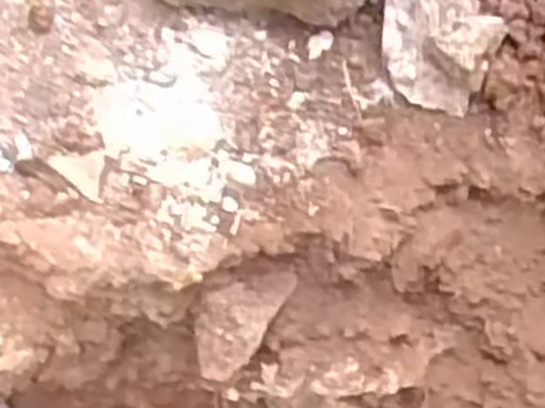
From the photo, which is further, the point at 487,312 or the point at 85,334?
the point at 487,312

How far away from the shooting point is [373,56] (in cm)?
44.7

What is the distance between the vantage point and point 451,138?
437 mm

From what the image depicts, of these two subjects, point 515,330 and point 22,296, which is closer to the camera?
point 22,296

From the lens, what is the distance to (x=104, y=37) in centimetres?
45.4

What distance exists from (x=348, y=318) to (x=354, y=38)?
5.17 inches

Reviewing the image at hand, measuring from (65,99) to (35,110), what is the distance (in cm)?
1.4

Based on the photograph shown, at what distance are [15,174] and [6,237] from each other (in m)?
0.04

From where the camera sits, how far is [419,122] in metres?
0.44

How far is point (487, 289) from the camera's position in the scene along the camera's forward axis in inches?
18.50

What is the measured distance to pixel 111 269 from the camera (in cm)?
40.2

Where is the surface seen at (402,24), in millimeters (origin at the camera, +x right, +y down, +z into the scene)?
(58, -80, 432)

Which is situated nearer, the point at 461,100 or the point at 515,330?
the point at 461,100

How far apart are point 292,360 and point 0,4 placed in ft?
0.70

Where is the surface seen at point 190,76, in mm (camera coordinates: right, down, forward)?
(-37, -58, 448)

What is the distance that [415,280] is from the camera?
1.496 ft

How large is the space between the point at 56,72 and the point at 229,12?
82 millimetres

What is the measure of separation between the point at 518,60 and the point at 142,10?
175 mm

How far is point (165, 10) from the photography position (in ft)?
1.50

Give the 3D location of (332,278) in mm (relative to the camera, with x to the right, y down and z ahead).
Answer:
(27, 34, 449)

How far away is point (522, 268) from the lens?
472 millimetres
